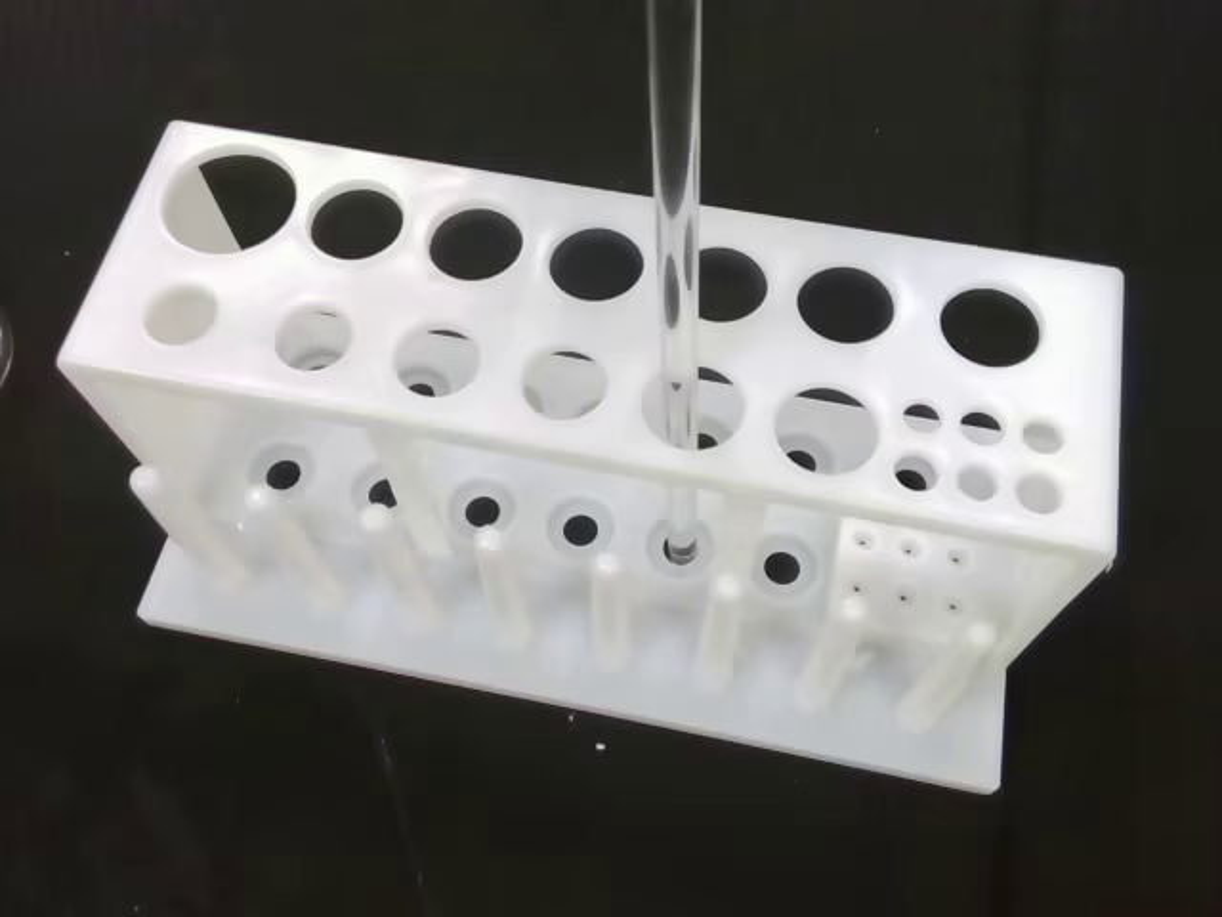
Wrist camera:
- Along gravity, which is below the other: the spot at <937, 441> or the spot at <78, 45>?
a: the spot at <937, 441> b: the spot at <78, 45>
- b
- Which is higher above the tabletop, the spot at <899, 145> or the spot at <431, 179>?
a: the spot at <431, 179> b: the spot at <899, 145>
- a
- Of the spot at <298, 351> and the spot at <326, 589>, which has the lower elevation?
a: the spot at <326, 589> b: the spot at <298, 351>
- a
